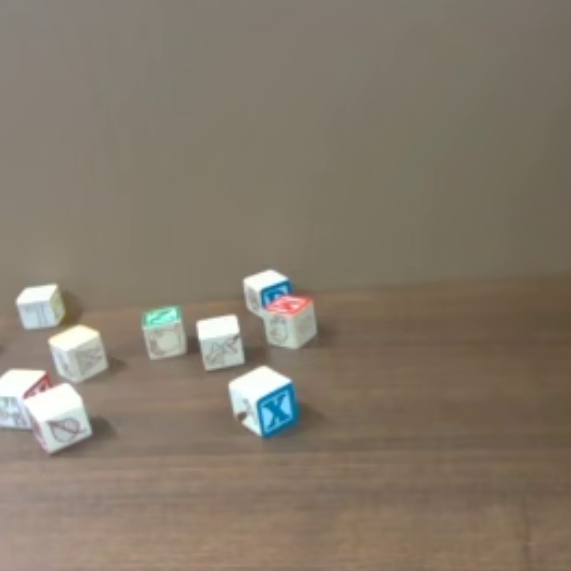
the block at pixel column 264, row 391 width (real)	0.04 m
